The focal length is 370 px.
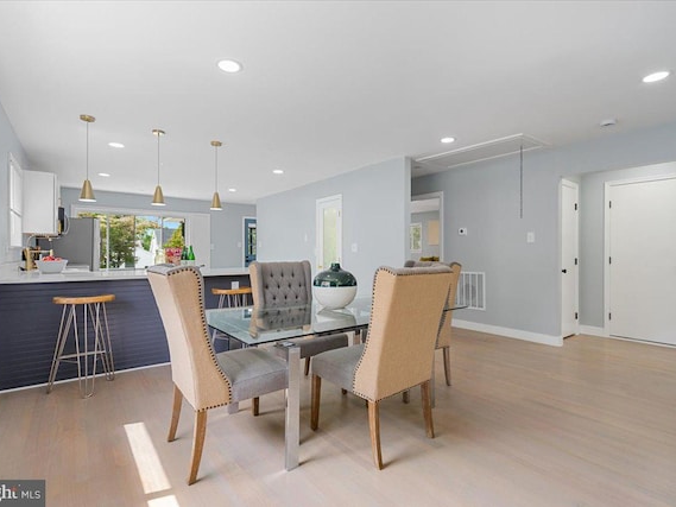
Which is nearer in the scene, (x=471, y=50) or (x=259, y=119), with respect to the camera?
(x=471, y=50)

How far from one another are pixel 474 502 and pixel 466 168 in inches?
180

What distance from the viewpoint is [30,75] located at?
8.71ft

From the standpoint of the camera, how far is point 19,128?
3848 millimetres

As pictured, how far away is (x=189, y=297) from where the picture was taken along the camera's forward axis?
69.0 inches

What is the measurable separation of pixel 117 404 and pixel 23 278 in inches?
52.7

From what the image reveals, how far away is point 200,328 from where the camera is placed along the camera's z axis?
5.89 feet

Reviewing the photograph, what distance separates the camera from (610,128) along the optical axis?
366 cm

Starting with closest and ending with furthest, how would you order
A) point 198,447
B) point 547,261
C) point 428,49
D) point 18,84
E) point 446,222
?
point 198,447
point 428,49
point 18,84
point 547,261
point 446,222

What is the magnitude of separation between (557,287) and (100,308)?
4.82 m

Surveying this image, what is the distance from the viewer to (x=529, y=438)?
2221mm

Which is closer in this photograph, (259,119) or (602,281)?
(259,119)

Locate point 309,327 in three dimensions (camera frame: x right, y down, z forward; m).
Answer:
(-0.16, 0.42, 2.16)

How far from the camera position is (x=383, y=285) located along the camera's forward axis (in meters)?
1.83

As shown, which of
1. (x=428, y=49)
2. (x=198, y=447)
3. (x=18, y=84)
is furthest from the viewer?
(x=18, y=84)

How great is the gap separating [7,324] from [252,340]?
8.06ft

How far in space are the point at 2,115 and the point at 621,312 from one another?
6958 mm

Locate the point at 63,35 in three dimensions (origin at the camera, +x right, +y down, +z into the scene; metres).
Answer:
(-1.56, -1.24, 2.14)

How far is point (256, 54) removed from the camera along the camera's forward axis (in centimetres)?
231

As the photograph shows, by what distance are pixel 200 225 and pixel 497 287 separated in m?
6.79

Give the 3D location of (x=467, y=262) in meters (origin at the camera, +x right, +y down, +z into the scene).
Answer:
(1.88, 0.14, 5.39)

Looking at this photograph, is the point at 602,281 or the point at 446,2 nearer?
the point at 446,2

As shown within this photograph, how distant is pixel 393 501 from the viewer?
5.48ft
